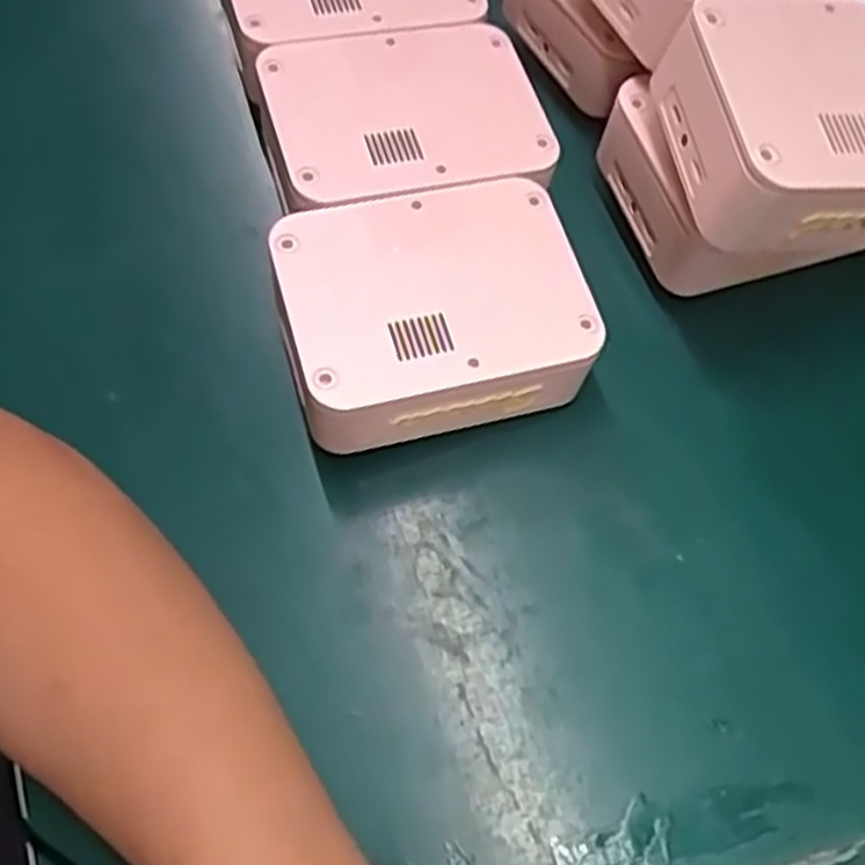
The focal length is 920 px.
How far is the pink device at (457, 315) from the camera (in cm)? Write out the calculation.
Endpoints: (286, 344), (584, 277)
True size ≈ 13.6 cm
Apparent size = √((584 - 286)² + (344 - 277)²) = 305 px
Distance from the camera = focal length · true size / apparent size = 920 · 13.6 / 305 = 41.0 cm
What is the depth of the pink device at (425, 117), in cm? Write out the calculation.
Endpoints: (263, 131), (541, 103)
True size ≈ 13.8 cm
Apparent size = √((541 - 263)² + (131 - 103)²) = 279 px
Distance from the camera = focal length · true size / apparent size = 920 · 13.8 / 279 = 45.5 cm
